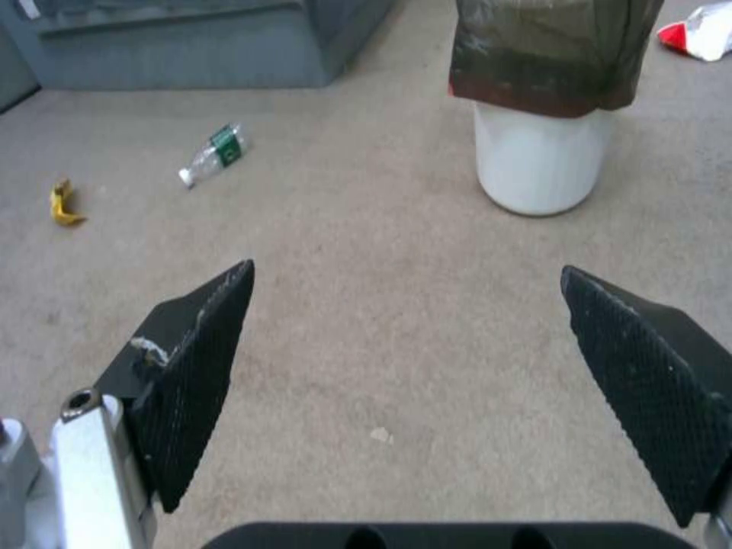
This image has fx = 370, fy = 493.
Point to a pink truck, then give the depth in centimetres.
I'd need a view that shows the pink truck, and this one doesn't.

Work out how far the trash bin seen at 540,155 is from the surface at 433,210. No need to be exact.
around 19 centimeters

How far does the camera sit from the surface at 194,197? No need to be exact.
around 85 centimeters

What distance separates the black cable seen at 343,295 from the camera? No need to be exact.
This photo doesn't show any black cable.

